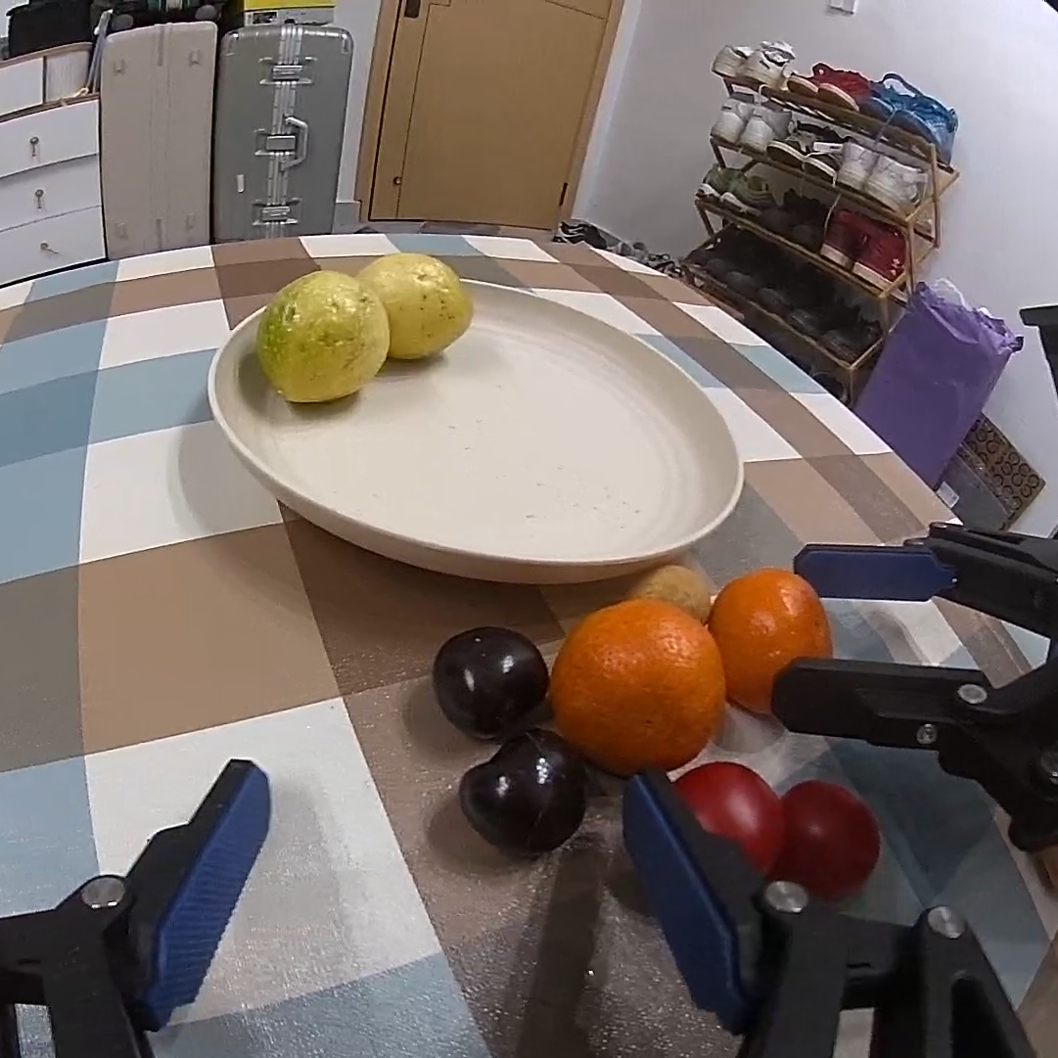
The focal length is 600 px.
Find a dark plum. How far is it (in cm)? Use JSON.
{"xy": [491, 673], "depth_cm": 13.0}
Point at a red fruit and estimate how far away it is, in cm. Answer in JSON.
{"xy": [731, 802], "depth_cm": 10.9}
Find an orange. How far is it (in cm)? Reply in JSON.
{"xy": [638, 673], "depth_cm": 11.8}
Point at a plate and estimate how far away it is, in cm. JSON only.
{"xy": [551, 448], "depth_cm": 22.1}
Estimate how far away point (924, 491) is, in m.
0.29
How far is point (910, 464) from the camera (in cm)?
106.8
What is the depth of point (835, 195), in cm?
101.7
